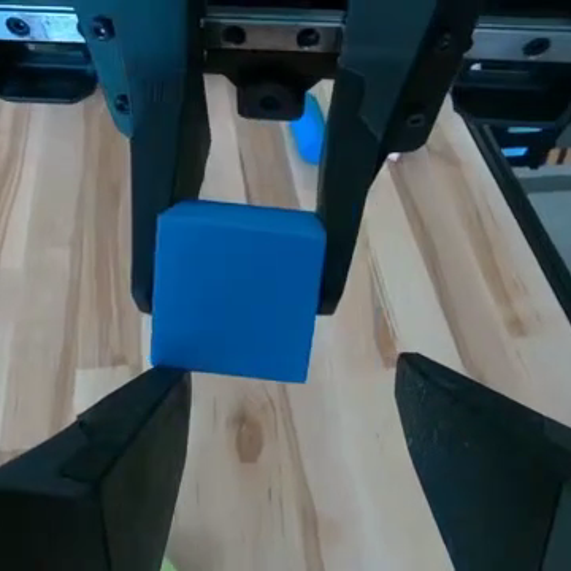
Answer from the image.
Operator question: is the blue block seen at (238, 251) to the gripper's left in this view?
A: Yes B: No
A
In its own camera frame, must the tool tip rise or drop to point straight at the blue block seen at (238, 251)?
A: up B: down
A
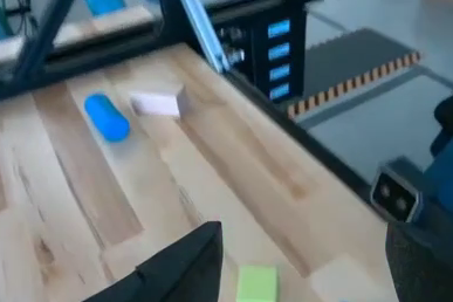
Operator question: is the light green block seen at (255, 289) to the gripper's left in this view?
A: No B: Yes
B
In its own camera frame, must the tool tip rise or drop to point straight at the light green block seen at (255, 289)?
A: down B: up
A
